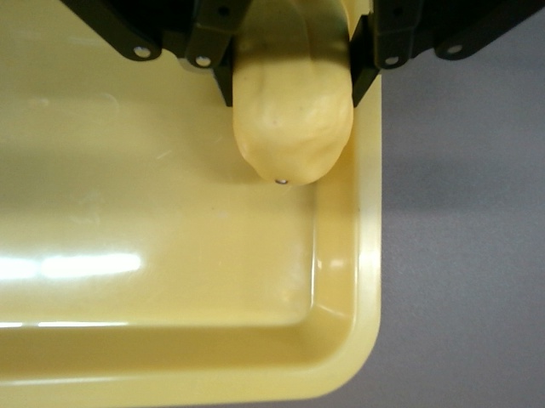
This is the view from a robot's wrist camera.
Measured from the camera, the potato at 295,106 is 0.121 m away.
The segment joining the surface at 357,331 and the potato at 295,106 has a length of 0.113 m.
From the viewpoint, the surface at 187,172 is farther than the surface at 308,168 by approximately 0.036 m.
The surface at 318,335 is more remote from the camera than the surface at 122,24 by 0.077 m.
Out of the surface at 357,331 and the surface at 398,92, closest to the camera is the surface at 357,331.
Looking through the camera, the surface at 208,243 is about 0.175 m away.
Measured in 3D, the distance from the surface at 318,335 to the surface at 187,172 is 0.109 m.
